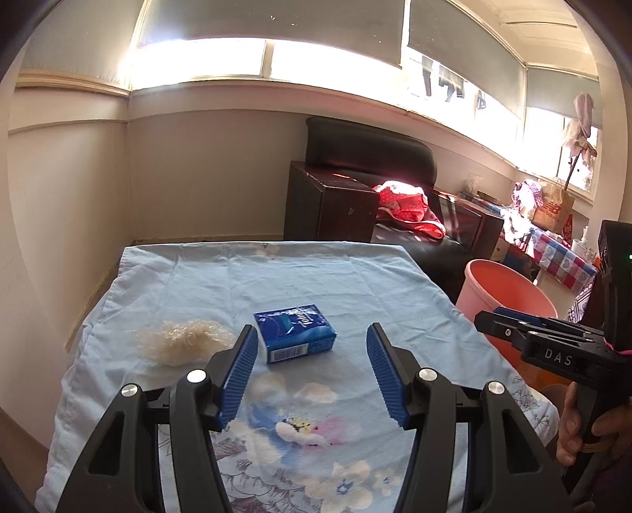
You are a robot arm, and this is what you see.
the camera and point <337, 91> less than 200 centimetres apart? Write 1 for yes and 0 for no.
1
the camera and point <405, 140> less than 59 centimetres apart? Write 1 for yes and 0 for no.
0
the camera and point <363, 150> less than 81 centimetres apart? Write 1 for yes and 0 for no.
0
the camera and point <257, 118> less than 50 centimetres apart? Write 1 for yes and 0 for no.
0
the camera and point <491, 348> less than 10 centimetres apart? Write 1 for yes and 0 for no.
0
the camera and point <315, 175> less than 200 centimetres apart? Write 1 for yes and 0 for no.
1
